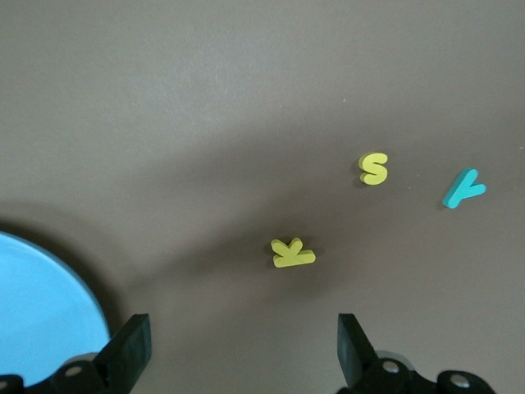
Report x, y, z in mm for the yellow letter, relative to the camera, with axes x right, y forward, z up.
Answer:
81, 243, 29
